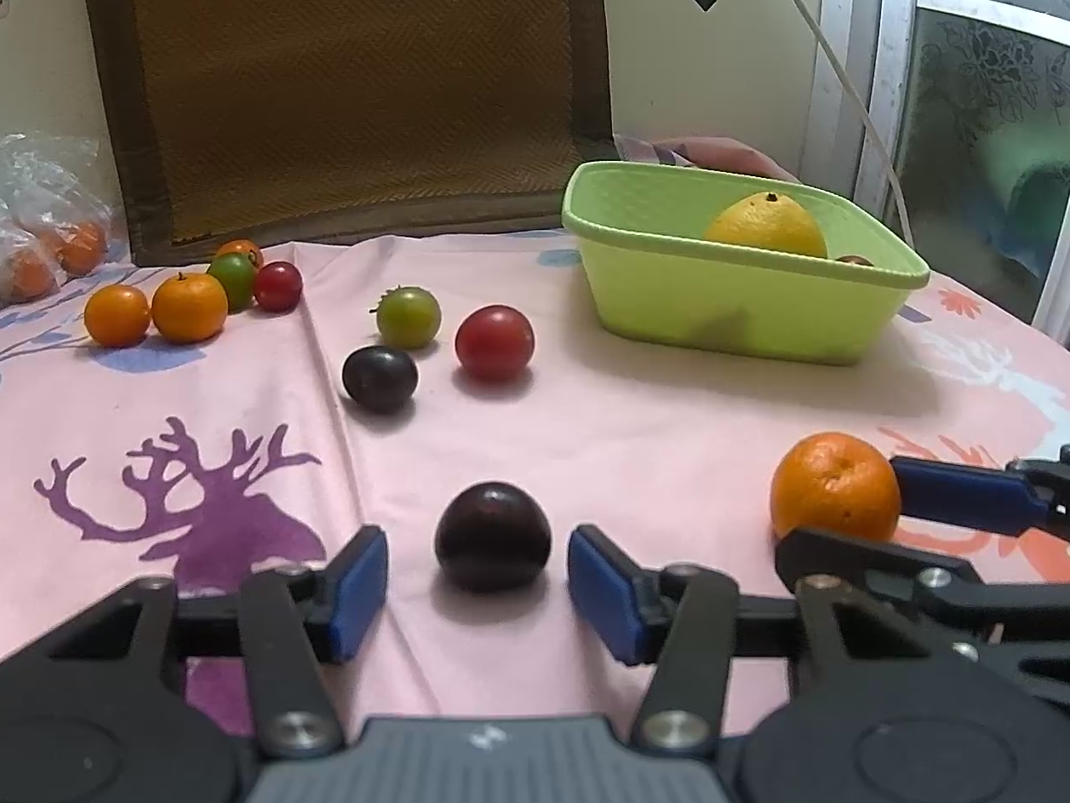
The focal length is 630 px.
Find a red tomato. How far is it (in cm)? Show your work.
Position in the image: (494, 343)
Edges: (495, 305), (495, 387)
Apparent size = 387 - 305 = 82 px
Actual size ≈ 3.1 cm
Distance from the camera = focal length · actual size / apparent size = 630 · 3.1 / 82 = 23.8 cm
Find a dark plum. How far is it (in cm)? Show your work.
Position in the image: (492, 547)
Edges: (435, 538), (551, 538)
Apparent size = 551 - 435 = 116 px
Actual size ≈ 2.8 cm
Distance from the camera = focal length · actual size / apparent size = 630 · 2.8 / 116 = 15.2 cm
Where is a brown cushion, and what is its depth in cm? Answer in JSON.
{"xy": [351, 20], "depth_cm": 39.0}
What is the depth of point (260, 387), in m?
0.24
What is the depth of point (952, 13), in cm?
40.6
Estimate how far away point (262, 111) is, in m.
0.41
